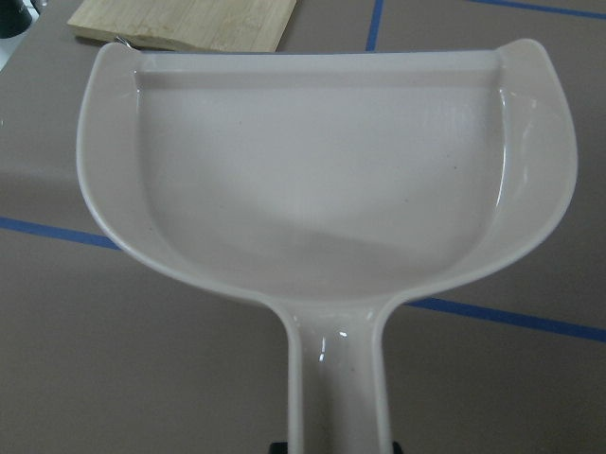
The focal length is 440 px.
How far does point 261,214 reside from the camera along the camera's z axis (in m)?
0.223

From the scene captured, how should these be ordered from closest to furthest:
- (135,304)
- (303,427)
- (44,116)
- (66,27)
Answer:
(303,427), (135,304), (44,116), (66,27)

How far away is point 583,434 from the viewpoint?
1.023ft

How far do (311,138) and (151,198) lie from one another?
0.288 feet

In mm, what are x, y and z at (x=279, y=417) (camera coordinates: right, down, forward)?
(-17, 136, 319)

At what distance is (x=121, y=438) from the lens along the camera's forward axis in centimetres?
31.4

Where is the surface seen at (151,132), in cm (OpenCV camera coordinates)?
(-8.1, -5.2, 23.5)

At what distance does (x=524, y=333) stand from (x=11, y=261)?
1.407ft

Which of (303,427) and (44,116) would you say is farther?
(44,116)

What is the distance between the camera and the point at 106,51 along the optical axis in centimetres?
22.4

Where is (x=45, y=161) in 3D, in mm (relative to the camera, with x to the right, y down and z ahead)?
(-249, -66, 426)

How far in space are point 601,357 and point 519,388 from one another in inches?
2.83

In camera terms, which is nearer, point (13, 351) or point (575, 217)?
point (13, 351)

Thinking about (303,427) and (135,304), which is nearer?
(303,427)

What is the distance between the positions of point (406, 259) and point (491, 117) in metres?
0.095

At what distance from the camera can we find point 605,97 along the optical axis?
0.457m

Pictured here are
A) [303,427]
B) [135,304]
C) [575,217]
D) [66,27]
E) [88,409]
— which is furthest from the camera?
[66,27]

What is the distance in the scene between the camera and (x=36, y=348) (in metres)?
0.344

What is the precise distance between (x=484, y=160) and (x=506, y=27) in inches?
14.55

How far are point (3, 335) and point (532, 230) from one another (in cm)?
38.2

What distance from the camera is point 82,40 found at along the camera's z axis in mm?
504

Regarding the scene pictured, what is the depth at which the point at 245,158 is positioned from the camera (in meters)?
0.232

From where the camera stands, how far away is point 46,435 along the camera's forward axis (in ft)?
1.033
